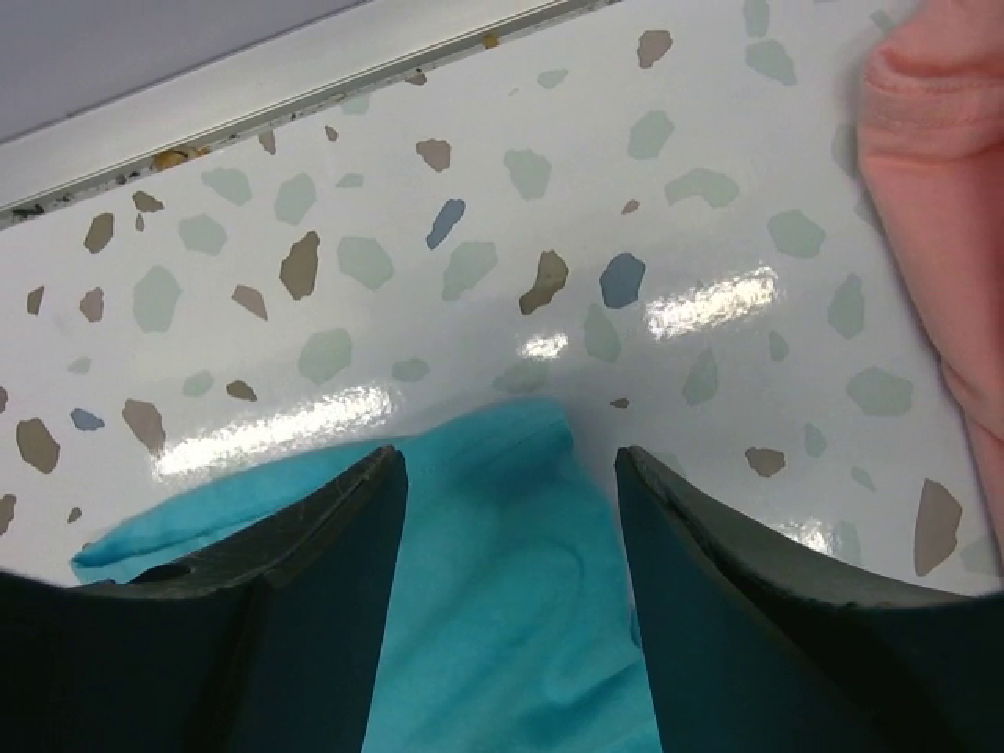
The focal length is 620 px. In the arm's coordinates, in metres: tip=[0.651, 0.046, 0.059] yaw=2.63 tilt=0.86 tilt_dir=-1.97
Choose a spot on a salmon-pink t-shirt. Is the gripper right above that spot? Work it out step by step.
Salmon-pink t-shirt: pixel (942, 204)
Where the gripper would land: (524, 444)
Error right in the picture: about 0.109 m
Error up in the picture: about 0.065 m
Picture right, in the arm's axes = (cos(yaw), sin(yaw)) = (cos(2.63), sin(2.63)) = (-0.872, 0.490)
Picture up, in the arm's axes = (-sin(yaw), cos(yaw)) = (-0.490, -0.872)
Move = error right * picture right + error up * picture up = 0.109 * (-0.872, 0.490) + 0.065 * (-0.490, -0.872) = (-0.127, -0.003) m
Target = tip + move = (0.651, 0.046) + (-0.127, -0.003) = (0.524, 0.043) m
Distance to move = sqrt((-0.127)^2 + (-0.003)^2) = 0.127 m
Lined up (within 0.02 m)? 0.127 >= 0.02, so no
